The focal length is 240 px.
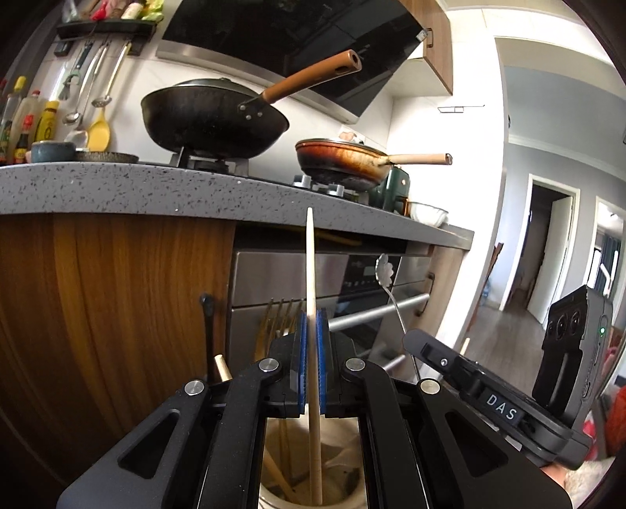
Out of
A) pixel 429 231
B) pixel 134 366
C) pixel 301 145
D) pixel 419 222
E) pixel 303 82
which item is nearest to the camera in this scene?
pixel 134 366

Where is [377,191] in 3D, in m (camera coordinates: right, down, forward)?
(0.302, -0.315, 1.076)

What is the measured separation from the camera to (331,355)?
8.6 cm

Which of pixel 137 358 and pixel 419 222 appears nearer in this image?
pixel 137 358

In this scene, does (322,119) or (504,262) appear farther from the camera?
(504,262)

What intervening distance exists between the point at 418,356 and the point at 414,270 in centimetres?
49.7

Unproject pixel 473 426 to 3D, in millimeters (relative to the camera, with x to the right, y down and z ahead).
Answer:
(46, 48, 44)

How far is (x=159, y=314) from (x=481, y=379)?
30.0 centimetres

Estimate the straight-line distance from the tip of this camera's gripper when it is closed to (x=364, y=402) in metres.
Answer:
0.069

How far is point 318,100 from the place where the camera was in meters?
0.822

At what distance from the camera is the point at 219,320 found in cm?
28.5

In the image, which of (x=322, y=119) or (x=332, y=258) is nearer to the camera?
(x=332, y=258)

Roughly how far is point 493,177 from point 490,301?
112.32 inches

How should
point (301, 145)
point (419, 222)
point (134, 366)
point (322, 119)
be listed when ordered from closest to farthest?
1. point (134, 366)
2. point (419, 222)
3. point (301, 145)
4. point (322, 119)

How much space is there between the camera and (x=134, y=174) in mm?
155

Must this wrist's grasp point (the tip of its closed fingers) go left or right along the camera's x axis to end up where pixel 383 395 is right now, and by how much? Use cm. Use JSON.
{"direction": "right", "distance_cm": 2.1}

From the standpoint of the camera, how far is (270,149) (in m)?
0.840

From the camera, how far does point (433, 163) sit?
1.659 ft

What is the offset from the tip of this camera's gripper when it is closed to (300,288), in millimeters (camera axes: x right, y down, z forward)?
(-19, 10, 230)

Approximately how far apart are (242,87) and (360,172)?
1.306 ft

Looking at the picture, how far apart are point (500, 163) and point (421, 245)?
635 mm

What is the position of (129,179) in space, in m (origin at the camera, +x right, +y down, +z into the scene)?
(-0.157, -0.067, 0.153)

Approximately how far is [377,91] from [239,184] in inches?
38.50

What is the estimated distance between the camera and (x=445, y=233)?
2.058ft

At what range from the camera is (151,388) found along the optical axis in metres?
0.237

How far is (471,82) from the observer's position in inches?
30.87

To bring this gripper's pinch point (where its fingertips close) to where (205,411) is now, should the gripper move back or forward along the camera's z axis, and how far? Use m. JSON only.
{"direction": "back", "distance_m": 0.073}
